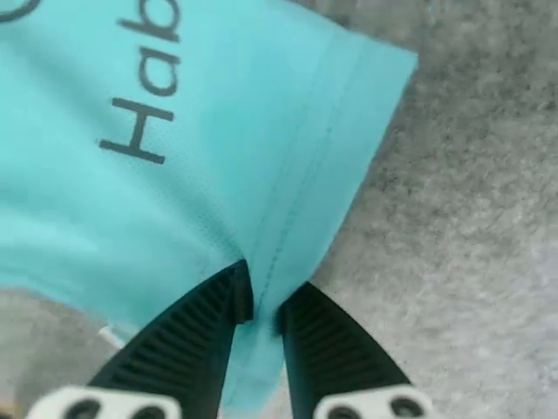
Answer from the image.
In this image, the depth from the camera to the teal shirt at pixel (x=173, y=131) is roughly 13.0 centimetres.
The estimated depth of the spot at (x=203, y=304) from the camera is 10.9 centimetres.
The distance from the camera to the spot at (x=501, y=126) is 13.3 centimetres.
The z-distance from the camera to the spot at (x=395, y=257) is 16.2 centimetres.
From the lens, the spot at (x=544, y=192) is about 14.2 centimetres away.
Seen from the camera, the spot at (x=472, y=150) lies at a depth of 13.7 centimetres.
